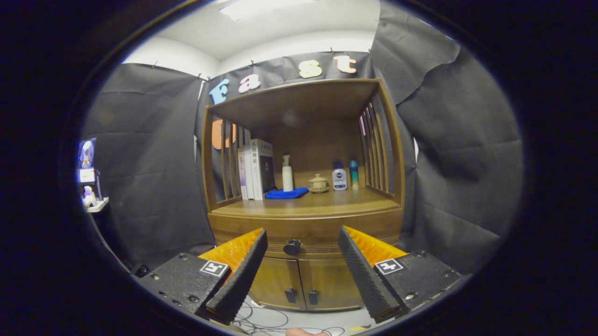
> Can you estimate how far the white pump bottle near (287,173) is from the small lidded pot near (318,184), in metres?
approx. 0.148 m
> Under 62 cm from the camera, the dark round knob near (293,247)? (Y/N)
Y
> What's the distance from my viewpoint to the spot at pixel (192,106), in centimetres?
approx. 104.1 cm
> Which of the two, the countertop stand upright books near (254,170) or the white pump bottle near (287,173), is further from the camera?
the white pump bottle
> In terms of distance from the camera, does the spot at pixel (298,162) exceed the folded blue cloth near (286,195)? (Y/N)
Y
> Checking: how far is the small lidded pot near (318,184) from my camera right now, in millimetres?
approx. 607 mm
